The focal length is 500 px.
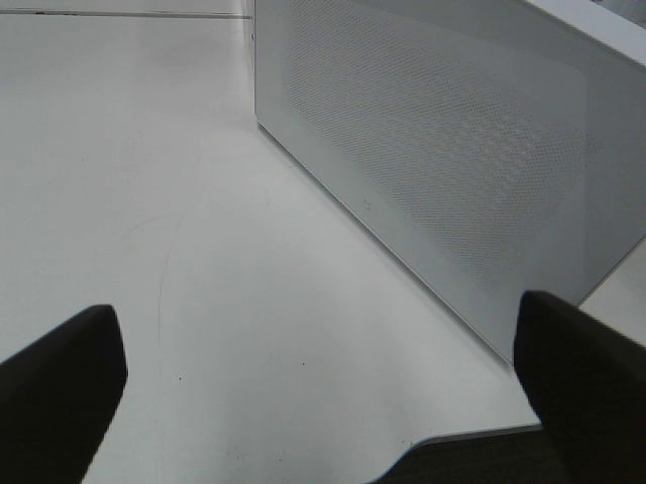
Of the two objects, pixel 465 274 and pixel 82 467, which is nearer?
pixel 82 467

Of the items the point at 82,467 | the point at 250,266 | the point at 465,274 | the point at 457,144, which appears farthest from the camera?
the point at 250,266

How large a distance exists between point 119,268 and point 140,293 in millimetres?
33

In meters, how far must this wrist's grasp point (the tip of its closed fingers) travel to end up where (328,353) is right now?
0.269

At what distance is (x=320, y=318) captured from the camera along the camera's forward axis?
40.0 centimetres

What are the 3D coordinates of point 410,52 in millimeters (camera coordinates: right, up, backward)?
(57, 107, -321)

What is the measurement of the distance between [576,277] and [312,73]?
0.259 metres

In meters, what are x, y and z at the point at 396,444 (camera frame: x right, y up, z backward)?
(0.051, -0.152, -0.341)

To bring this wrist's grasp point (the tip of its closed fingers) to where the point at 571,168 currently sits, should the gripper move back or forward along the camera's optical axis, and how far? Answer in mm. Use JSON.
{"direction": "forward", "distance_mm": 144}

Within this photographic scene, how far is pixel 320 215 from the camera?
1.552 feet

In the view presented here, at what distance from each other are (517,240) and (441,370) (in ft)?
0.404

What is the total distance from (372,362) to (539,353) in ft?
0.913

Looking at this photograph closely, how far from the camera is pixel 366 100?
1.237 ft

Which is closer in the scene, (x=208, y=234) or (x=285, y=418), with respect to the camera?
(x=285, y=418)

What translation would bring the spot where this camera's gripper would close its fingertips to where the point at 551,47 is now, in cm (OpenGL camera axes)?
(11.3, 11.6, -12.6)

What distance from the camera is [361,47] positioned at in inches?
14.04

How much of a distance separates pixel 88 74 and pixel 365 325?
45.1cm

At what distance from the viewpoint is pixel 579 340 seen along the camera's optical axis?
3.78 inches

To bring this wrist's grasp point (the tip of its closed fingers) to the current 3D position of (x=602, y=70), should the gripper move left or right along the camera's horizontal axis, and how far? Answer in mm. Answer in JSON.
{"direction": "right", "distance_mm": 130}

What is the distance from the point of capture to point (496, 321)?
37.0 cm

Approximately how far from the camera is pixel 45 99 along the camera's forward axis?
1.840 feet

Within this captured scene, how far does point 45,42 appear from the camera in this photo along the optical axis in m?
0.636

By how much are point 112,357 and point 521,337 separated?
0.096 meters

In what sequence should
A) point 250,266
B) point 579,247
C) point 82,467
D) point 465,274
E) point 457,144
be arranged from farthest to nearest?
1. point 250,266
2. point 465,274
3. point 457,144
4. point 579,247
5. point 82,467

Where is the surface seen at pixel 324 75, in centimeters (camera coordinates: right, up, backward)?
(0.3, 11.9, -40.9)

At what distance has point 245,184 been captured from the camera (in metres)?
0.494

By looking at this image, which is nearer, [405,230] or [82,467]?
[82,467]
